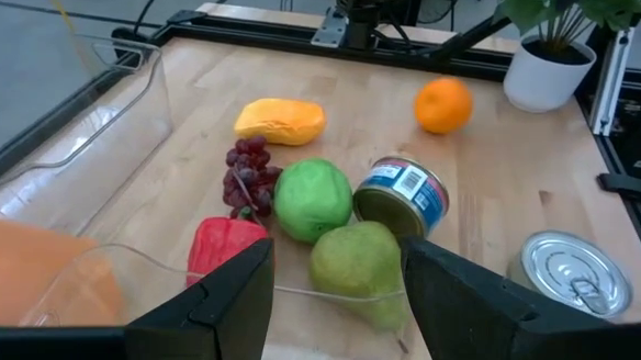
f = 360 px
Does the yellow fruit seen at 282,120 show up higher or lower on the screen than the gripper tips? higher
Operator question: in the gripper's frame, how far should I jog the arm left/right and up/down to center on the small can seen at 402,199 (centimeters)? 7.4 centimetres to the right, 6.0 centimetres down
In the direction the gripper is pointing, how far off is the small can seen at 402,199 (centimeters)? 18.8 centimetres
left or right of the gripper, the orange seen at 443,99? right
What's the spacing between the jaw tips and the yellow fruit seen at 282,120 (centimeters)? 34.8 centimetres
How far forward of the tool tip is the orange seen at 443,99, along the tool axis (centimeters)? 36.9 centimetres
